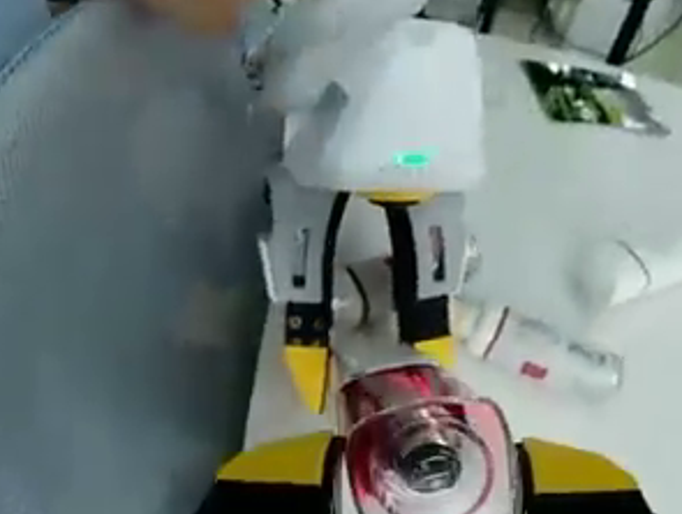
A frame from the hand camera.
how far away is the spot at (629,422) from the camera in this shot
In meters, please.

0.255

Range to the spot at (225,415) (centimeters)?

26.5

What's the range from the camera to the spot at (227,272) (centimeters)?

30.8

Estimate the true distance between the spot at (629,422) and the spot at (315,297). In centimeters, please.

21.0

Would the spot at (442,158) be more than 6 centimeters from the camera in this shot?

Yes

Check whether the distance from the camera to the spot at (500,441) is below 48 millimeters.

No

